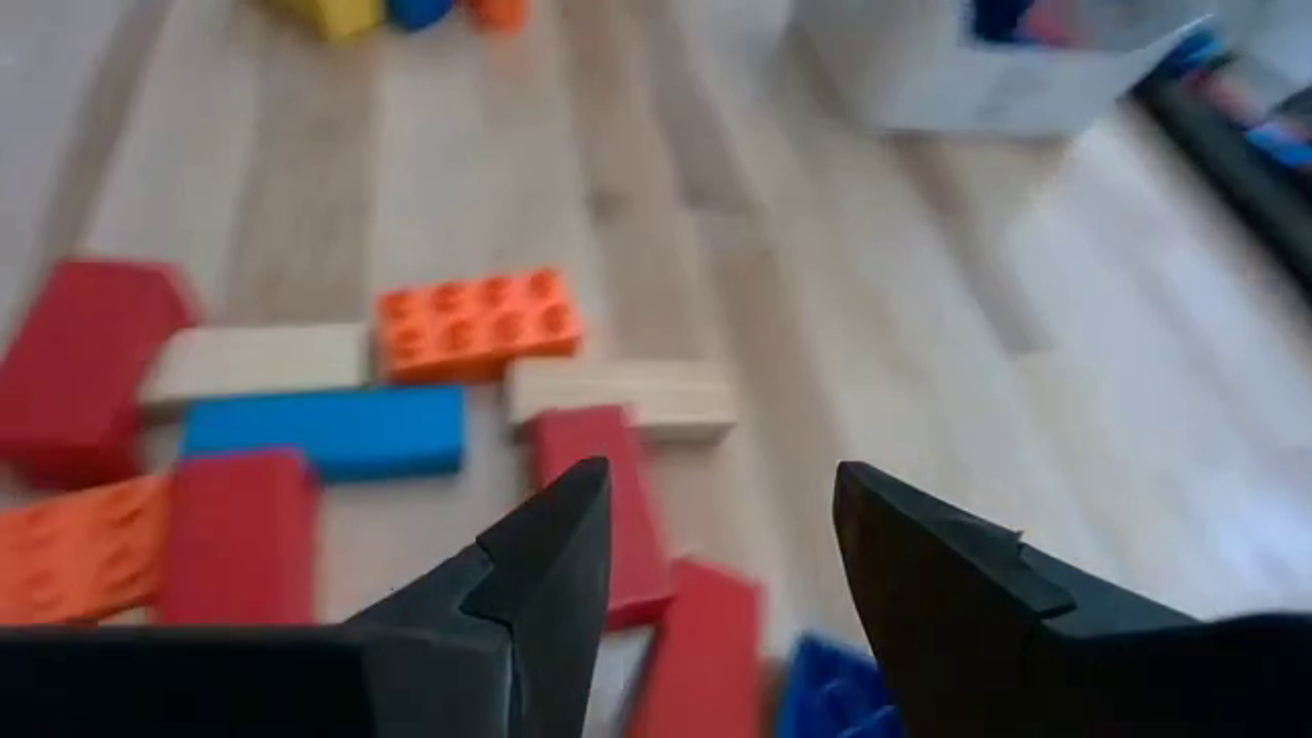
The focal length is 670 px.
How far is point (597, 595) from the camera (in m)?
0.09
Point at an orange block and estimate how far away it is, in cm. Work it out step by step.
Position in the image: (458, 326)
Endpoints: (379, 343), (576, 317)
Apparent span = sqrt((576 - 379)**2 + (343 - 317)**2) = 199 px
Physical span ~ 6.3 cm
Distance from the camera = focal length * physical span / apparent span = 670 * 6.3 / 199 = 21.2 cm
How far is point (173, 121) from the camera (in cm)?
26.4
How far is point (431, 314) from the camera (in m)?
0.22
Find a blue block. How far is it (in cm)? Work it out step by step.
Position in the image: (372, 433)
Endpoints: (321, 392), (325, 480)
Apparent span = sqrt((325 - 321)**2 + (480 - 392)**2) = 88 px
Physical span ~ 2.6 cm
Distance from the camera = focal length * physical span / apparent span = 670 * 2.6 / 88 = 19.8 cm
